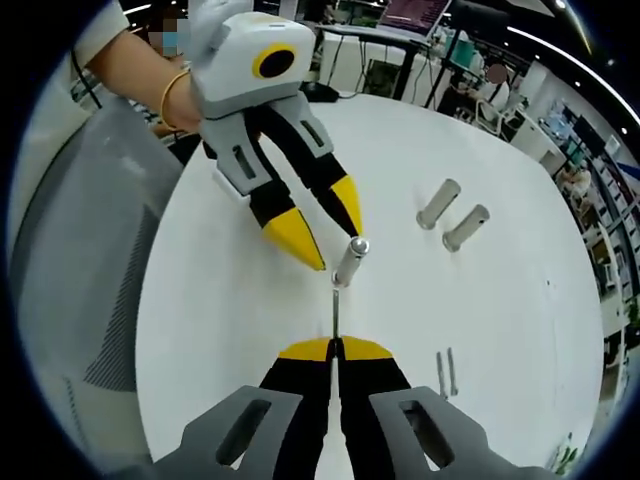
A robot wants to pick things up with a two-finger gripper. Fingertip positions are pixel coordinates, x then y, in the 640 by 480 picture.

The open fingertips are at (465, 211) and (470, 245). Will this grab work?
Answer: Yes

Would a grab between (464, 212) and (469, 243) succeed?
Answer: Yes

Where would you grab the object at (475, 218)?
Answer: [[455, 213], [478, 242]]

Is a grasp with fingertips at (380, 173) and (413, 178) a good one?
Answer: No

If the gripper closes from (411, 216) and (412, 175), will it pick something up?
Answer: No

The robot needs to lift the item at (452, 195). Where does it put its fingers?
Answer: [[425, 202], [453, 204]]

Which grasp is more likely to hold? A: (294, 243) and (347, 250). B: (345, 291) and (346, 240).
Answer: B

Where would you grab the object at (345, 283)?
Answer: [[328, 254], [370, 276]]

